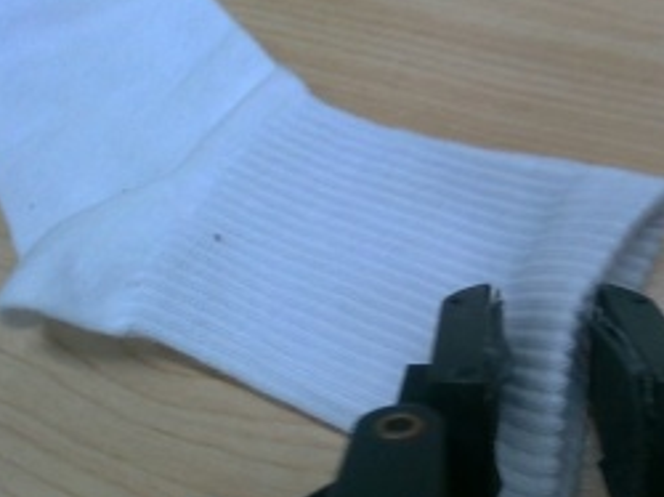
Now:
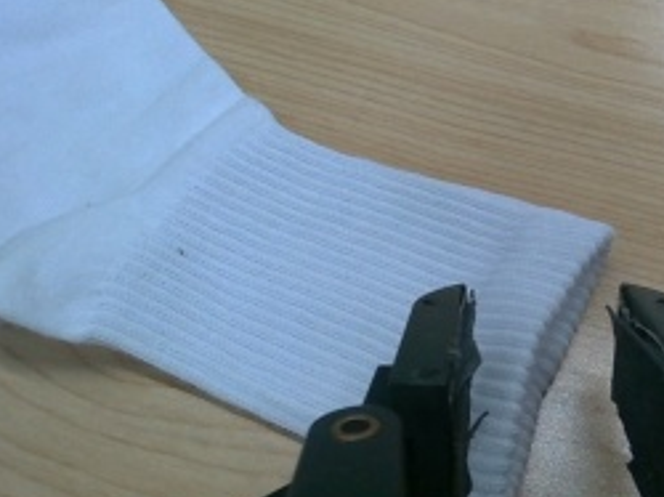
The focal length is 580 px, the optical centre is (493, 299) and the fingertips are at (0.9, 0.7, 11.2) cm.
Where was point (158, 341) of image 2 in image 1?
[197, 333]
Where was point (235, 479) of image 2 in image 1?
[280, 474]
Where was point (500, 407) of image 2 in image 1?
[541, 402]
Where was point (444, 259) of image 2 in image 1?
[489, 236]
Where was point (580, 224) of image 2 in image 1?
[631, 182]
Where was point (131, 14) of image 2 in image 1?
out of view
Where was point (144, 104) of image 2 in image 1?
[176, 82]
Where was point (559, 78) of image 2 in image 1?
[614, 29]
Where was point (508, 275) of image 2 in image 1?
[552, 246]
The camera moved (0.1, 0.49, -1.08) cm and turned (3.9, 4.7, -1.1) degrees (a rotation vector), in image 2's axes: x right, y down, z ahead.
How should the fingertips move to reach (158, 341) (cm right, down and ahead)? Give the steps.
Same point in image 1: (197, 333)
Lens distortion: small
Without the rotation = (197, 333) rotated by (-3.9, -4.7, 1.1) degrees = (131, 369)
Parallax in y = 369 − 341 = 28 px
Pixels from centre = 369 − 299 = 70 px
Depth = (focal length × move down − pixels from centre × move ahead) ÷ parallax = (580 × 0.49 − 70 × (-1.08)) ÷ 28 = (284.2 − (-75.6)) ÷ 28 = 359.8 ÷ 28 = 12.8 cm
Right of the camera = (x − centre x) × depth ÷ focal length = (158 − 493) × 12.8 ÷ 580 = -7.4 cm
Down from the camera = (y − centre y) × depth ÷ focal length = (341 − 299) × 12.8 ÷ 580 = 0.9 cm
Offset = (right, down, depth) − fingertips = (-7.4, 0.9, 12.8) − (0.9, 0.7, 11.2) = (-8.3, 0.2, 1.6) cm
Between the fingers? no
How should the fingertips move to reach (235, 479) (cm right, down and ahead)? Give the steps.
Same point in image 1: (280, 474)
Lens distortion: small
Without the rotation = (280, 474) rotated by (-3.9, -4.7, 1.1) degrees = (214, 520)
Parallax in y = 520 − 479 = 41 px
Pixels from centre = 520 − 299 = 221 px
Depth = (focal length × move down − pixels from centre × move ahead) ÷ parallax = (580 × 0.49 − 221 × (-1.08)) ÷ 41 = (284.2 − (-238.68)) ÷ 41 = 522.88 ÷ 41 = 12.8 cm
Right of the camera = (x − centre x) × depth ÷ focal length = (235 − 493) × 12.8 ÷ 580 = -5.7 cm
Down from the camera = (y − centre y) × depth ÷ focal length = (479 − 299) × 12.8 ÷ 580 = 4.0 cm
Offset = (right, down, depth) − fingertips = (-5.7, 4.0, 12.8) − (0.9, 0.7, 11.2) = (-6.6, 3.3, 1.6) cm
Between the fingers? no
